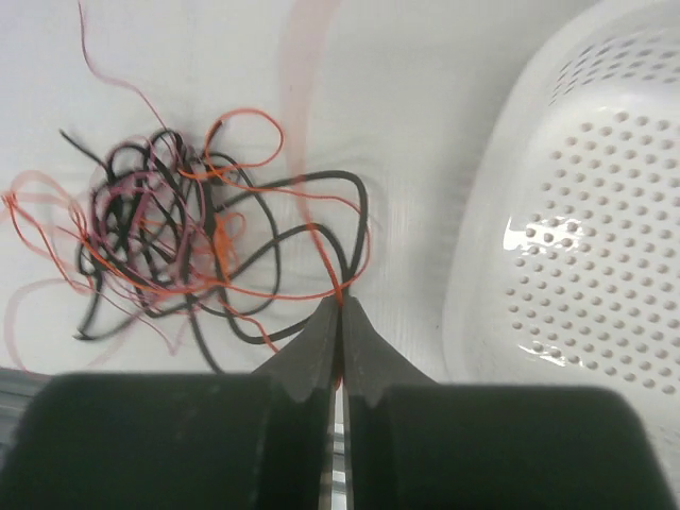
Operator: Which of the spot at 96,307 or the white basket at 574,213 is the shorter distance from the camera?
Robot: the white basket at 574,213
